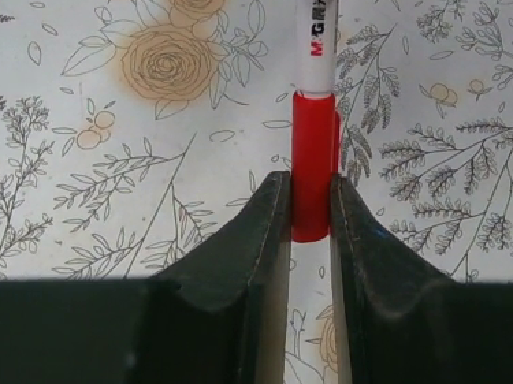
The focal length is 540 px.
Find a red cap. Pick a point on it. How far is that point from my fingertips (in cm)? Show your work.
Where the fingertips would meet: at (311, 186), depth ≈ 14.9 cm
Red cap: at (316, 119), depth ≈ 13.4 cm
Ahead = object depth − fingertip depth = 13.4 − 14.9 = -1.5 cm
Right of the fingertips ≈ 0.1 cm
Down from the fingertips ≈ -1.8 cm
Distance = √(ahead² + right² + down²) = √((-1.5)² + 0.1² + (-1.8)²) = 2.3 cm
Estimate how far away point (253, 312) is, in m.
0.06
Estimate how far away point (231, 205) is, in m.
0.22
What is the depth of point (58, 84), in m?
0.23
